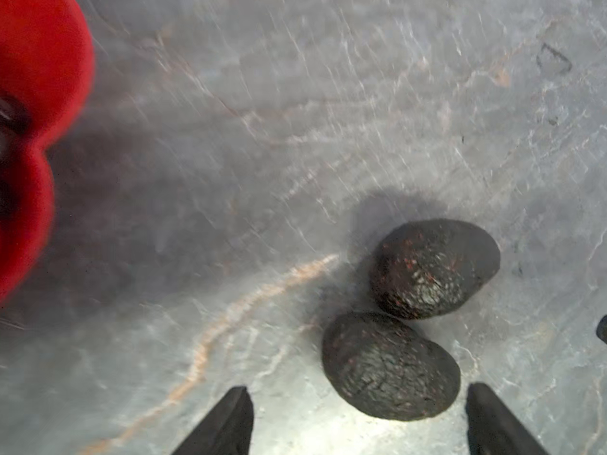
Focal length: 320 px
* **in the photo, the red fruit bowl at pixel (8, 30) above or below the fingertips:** Above.
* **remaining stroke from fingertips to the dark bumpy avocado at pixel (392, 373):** 5.6 centimetres.
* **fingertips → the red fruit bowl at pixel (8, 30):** 22.6 centimetres.
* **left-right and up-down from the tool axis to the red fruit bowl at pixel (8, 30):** Left by 16.5 centimetres, up by 9.5 centimetres.
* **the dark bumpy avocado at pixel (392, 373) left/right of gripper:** Right.
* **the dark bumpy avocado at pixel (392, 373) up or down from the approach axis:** Down.
